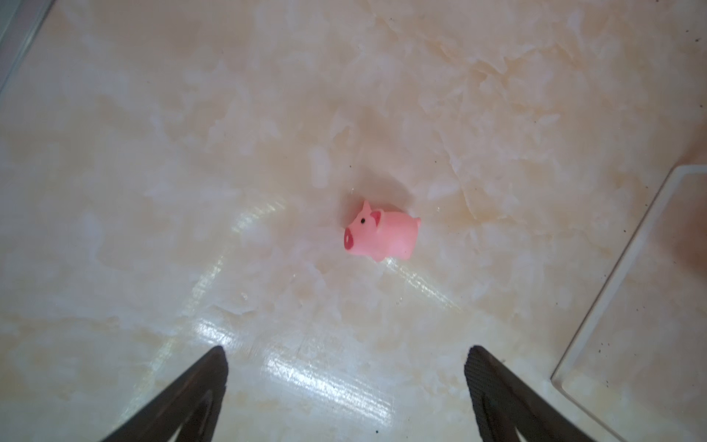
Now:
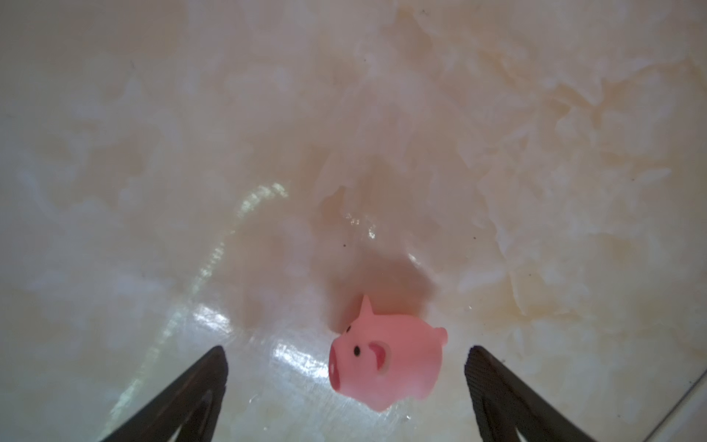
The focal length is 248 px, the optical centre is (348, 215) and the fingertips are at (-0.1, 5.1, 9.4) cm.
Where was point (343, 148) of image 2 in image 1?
[346, 102]
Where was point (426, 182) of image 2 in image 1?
[400, 123]
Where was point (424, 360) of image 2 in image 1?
[405, 228]
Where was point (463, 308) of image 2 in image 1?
[432, 213]
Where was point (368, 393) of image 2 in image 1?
[370, 246]
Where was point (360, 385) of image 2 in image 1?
[365, 240]
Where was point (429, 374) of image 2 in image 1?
[410, 237]
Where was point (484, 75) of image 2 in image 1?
[430, 56]
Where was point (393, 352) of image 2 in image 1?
[385, 217]
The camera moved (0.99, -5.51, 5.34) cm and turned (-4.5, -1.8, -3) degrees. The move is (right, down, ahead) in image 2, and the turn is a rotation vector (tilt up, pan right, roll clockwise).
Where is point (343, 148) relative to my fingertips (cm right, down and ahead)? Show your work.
In image 1: (346, 102)
Lens distortion: small, but non-square pixels can throw off triangulation
Depth: about 9.9 cm
Right of the camera: about -0.2 cm
Down from the camera: about -2.5 cm
Offset = (right, down, depth) - fingertips = (-0.2, -2.5, 9.9) - (-0.1, 5.1, 9.4) = (-0.1, -7.6, 0.5) cm
Between the fingers? no
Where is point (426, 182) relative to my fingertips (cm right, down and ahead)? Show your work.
In image 1: (400, 123)
Lens distortion: small, but non-square pixels can throw off triangulation
Depth: about 10.6 cm
Right of the camera = (x - centre x) * depth / focal length = (426 - 348) * 10.6 / 248 = 3.3 cm
Down from the camera = (y - centre y) * depth / focal length = (182 - 215) * 10.6 / 248 = -1.4 cm
Offset = (right, down, depth) - fingertips = (3.3, -1.4, 10.6) - (-0.1, 5.1, 9.4) = (3.4, -6.5, 1.2) cm
Between the fingers? no
